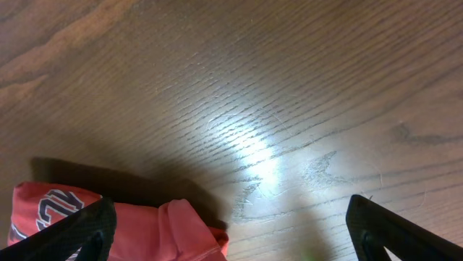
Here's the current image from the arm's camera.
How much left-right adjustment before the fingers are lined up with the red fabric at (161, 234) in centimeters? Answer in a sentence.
Measured sideways from the fingers, the position of the red fabric is 6.3 cm to the left.

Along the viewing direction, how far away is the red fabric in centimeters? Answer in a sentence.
The depth of the red fabric is 21.5 cm.

